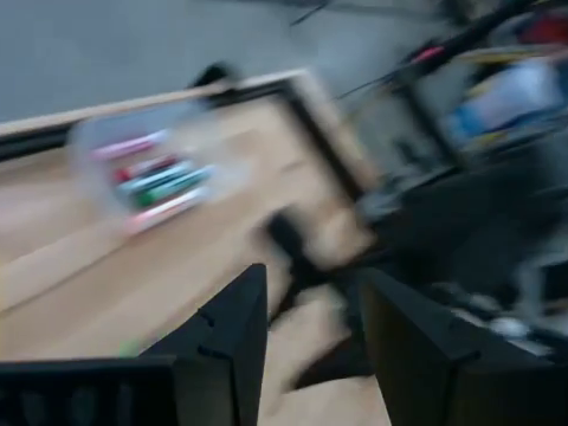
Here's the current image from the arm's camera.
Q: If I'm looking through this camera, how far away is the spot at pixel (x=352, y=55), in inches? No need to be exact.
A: 138 inches
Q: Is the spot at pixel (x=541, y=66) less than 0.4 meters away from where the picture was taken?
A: no
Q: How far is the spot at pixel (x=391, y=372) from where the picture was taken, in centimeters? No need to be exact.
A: 8 centimeters
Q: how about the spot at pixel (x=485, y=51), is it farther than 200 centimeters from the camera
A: no
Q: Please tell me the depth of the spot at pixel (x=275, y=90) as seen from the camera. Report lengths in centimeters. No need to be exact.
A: 77 centimeters
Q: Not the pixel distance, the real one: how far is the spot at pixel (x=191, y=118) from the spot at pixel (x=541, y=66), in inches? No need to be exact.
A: 33 inches
